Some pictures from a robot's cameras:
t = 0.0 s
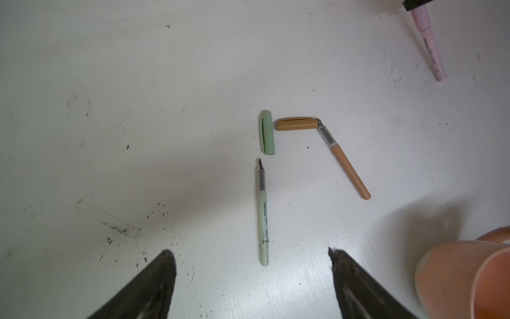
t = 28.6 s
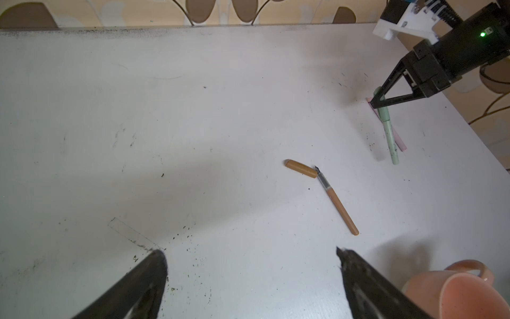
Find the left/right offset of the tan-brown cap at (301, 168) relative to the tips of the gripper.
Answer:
0.086 m to the right
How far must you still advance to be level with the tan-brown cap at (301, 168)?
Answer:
0.216 m
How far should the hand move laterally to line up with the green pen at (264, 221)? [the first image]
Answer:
0.014 m to the right
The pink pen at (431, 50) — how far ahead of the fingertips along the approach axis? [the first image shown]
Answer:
0.262 m
